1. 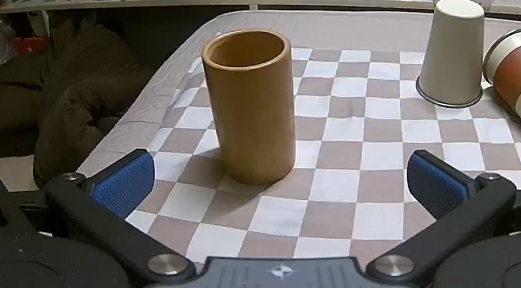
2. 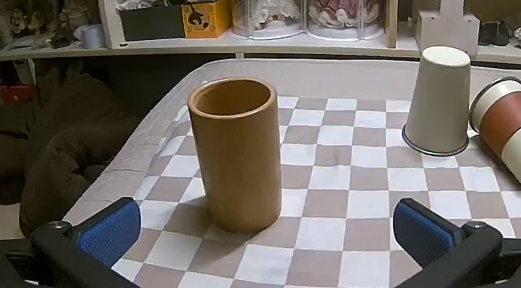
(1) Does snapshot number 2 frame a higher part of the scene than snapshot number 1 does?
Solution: yes
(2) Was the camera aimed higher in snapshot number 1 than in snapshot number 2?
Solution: no
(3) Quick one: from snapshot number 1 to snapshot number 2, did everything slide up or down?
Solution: down
